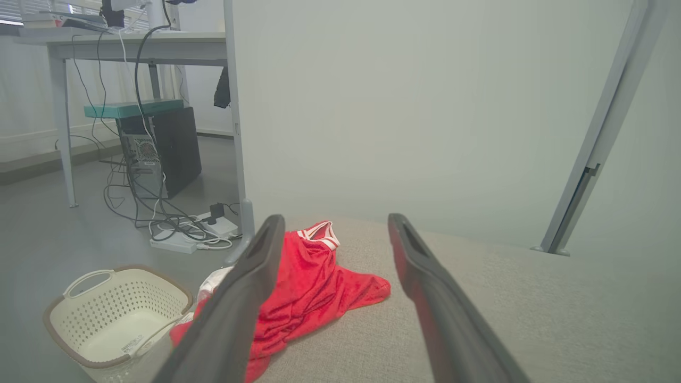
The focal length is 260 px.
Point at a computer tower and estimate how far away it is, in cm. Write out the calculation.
Position in the image: (171, 125)
Opposite edges: (154, 114), (167, 197)
Span in the image = √((167 - 154)² + (197 - 114)²) = 84 px
True span ≈ 44.2 cm
Depth = focal length × true span / span in the image = 260 × 44.2 / 84 = 136.8 cm
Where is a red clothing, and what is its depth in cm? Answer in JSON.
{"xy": [320, 290], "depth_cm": 32.0}
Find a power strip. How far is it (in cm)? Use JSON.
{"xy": [176, 243], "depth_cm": 107.3}
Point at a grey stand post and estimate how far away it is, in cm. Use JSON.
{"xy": [592, 163], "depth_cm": 65.5}
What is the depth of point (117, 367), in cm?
46.4
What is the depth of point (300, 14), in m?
0.668
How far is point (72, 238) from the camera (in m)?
1.077
